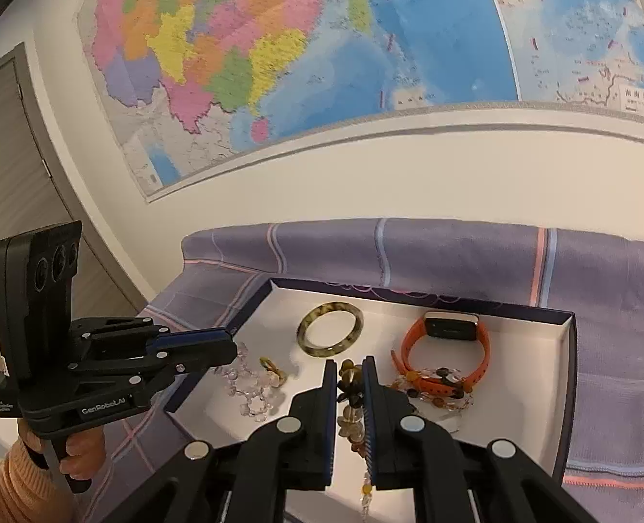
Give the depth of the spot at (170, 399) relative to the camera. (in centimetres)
Somewhere near 23.0 centimetres.
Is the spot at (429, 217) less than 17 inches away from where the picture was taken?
Yes
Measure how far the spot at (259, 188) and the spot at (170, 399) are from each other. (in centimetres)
Around 29.1 centimetres.
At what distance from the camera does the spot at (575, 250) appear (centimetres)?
Estimated at 18.4 centimetres.
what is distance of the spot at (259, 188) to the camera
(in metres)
I'd say 0.402 metres.
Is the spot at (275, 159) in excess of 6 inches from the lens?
Yes
